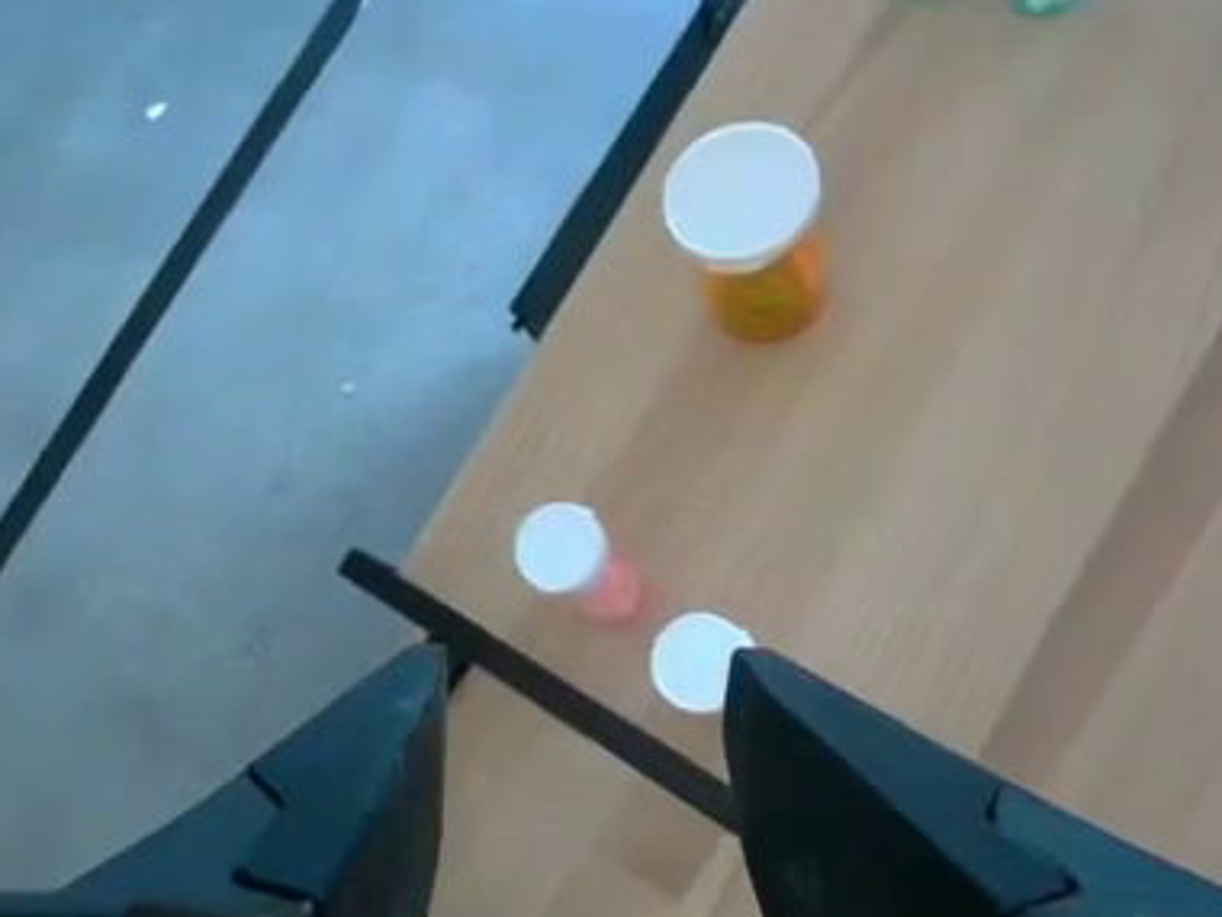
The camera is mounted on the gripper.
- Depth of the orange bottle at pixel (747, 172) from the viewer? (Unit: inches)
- It's roughly 12 in from the lens.
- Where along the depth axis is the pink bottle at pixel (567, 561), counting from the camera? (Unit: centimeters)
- 29 cm or so.
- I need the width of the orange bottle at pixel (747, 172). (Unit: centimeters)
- Just about 4 cm.
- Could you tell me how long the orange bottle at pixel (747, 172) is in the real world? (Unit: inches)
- About 3 in, I think.
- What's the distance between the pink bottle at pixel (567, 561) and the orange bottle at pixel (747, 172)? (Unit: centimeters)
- I get 12 cm.
